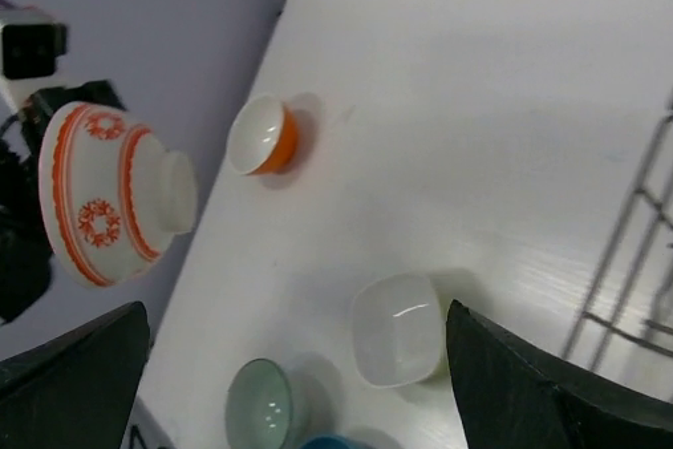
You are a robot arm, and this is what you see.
Planning a pinch grasp on the orange-white patterned bowl at (118, 194): how wide is it?
1: 6 cm 2: 9 cm 3: 14 cm
2
